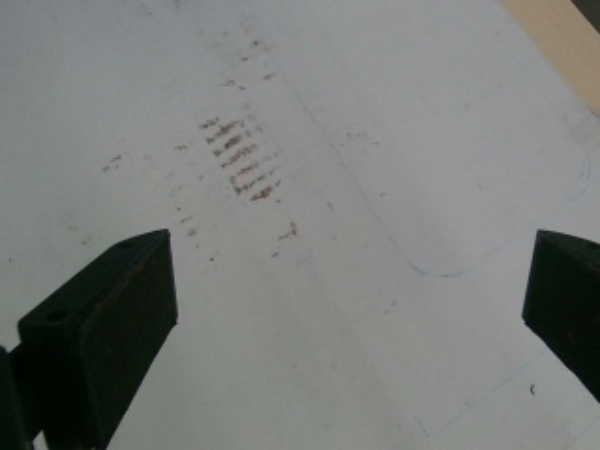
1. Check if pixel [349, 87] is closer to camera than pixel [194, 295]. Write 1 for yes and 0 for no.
0
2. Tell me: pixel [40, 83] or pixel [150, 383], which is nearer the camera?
pixel [150, 383]
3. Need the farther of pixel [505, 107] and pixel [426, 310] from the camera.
pixel [505, 107]
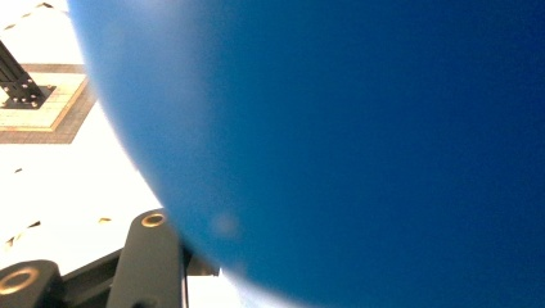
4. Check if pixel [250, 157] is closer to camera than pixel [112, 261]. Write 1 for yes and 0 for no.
1
